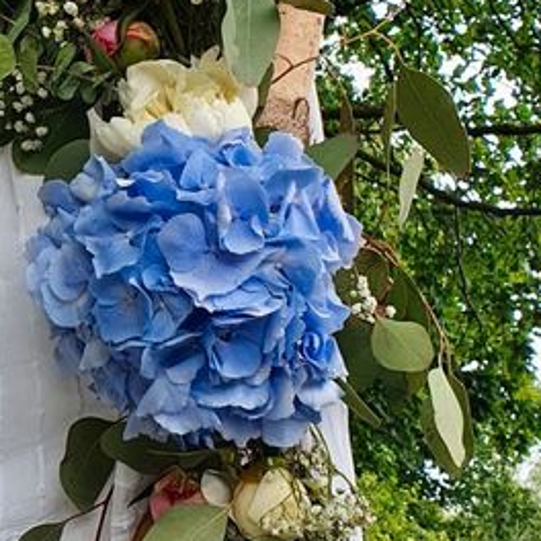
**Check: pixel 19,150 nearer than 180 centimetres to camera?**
yes

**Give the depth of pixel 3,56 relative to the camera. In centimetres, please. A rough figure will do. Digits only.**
102

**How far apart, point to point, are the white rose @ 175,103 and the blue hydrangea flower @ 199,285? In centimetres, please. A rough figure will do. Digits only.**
12

